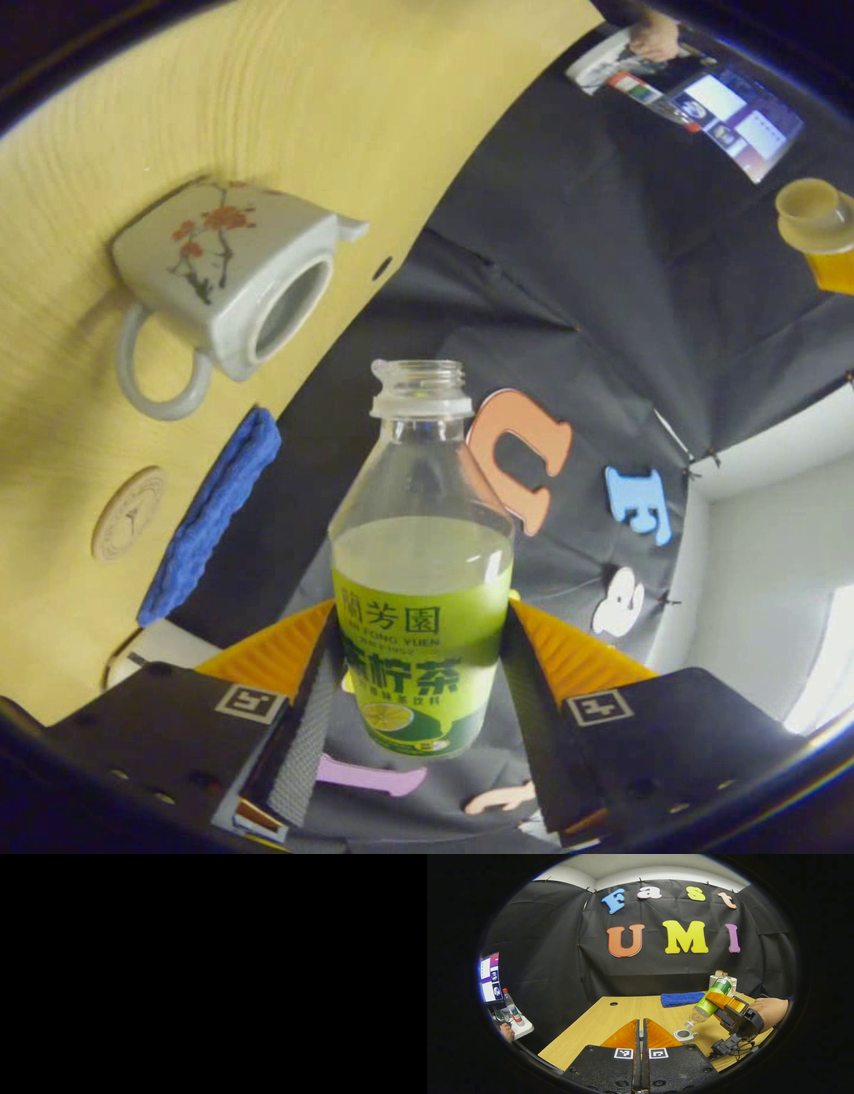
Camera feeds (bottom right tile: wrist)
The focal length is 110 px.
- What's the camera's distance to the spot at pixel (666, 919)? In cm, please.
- About 69.7 cm from the camera.
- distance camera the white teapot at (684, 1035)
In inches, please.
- It's roughly 10.5 in from the lens.
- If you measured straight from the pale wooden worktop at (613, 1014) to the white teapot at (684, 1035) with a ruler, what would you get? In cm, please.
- 36.6 cm or so.
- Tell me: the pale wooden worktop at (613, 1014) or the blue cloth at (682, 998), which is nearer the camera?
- Closer: the pale wooden worktop
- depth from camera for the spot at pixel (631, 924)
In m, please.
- I'd say 0.760 m.
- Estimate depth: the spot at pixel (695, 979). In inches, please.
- About 27.7 in from the camera.
